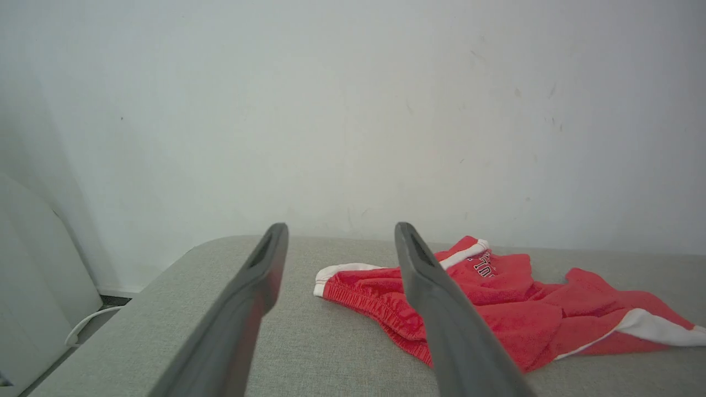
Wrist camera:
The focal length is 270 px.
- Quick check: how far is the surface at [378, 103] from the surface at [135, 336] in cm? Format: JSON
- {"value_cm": 53.1}
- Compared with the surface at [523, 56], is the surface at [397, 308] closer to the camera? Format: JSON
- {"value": true}
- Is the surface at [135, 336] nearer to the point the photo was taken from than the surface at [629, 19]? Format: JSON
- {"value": true}
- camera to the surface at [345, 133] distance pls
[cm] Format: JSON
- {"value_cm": 57.2}
